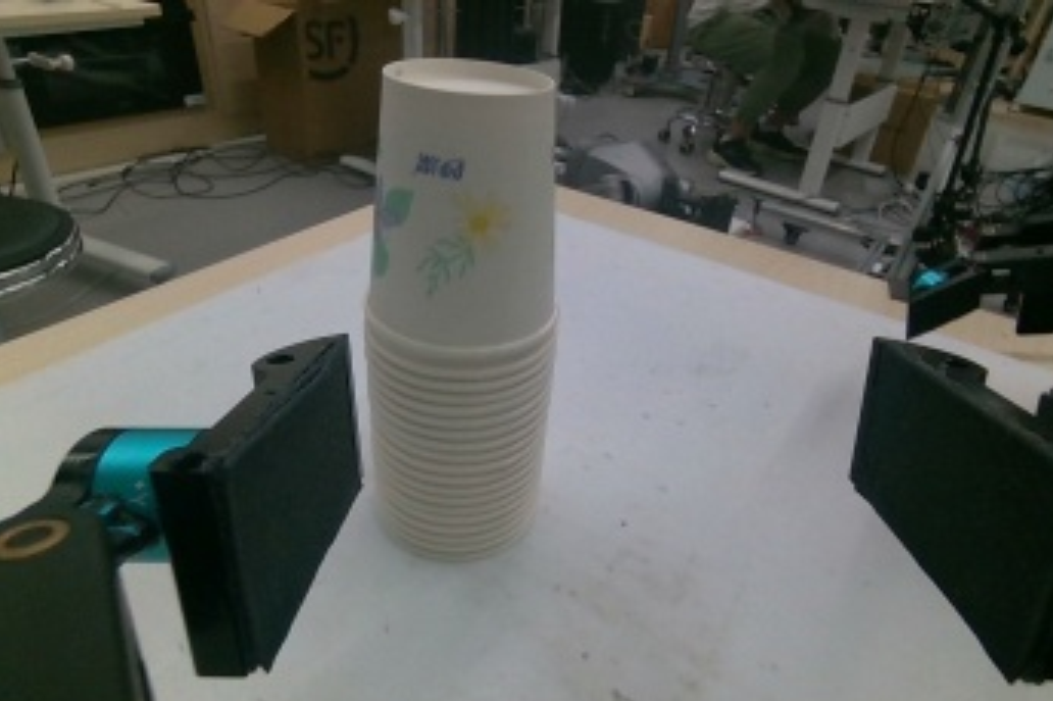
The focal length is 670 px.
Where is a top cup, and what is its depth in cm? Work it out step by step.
Location: (460, 292)
Endpoints: (460, 344), (464, 60)
Span in the image = sqrt((464 - 460)^2 + (344 - 60)^2) = 284 px
True span ≈ 8.9 cm
Distance from the camera = focal length * true span / span in the image = 670 * 8.9 / 284 = 21.0 cm
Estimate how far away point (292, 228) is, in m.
2.00
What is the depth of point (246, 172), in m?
2.33
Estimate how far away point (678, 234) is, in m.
0.63
